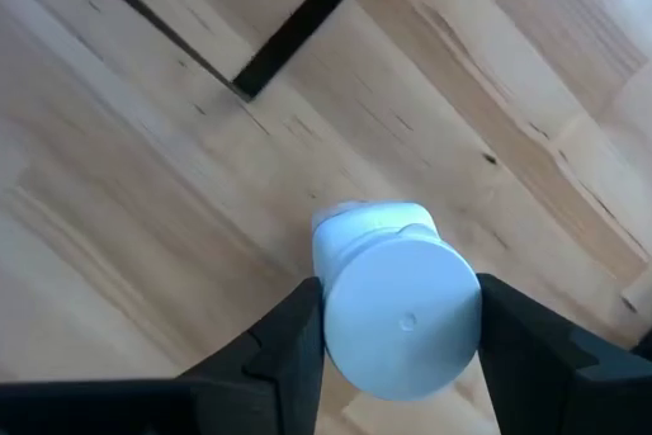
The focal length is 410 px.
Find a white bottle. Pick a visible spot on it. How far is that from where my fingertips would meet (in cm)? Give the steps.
Where the fingertips would meet: at (400, 293), depth ≈ 10.9 cm
White bottle: at (398, 280), depth ≈ 9.3 cm
Ahead = object depth − fingertip depth = 9.3 − 10.9 = -1.6 cm
Right of the fingertips ≈ -0.2 cm
Down from the fingertips ≈ -0.6 cm
Total distance = √(ahead² + right² + down²) = √((-1.6)² + (-0.2)² + (-0.6)²) = 1.7 cm
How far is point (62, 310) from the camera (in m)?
0.174
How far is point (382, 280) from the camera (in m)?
0.092
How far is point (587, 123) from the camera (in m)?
0.192
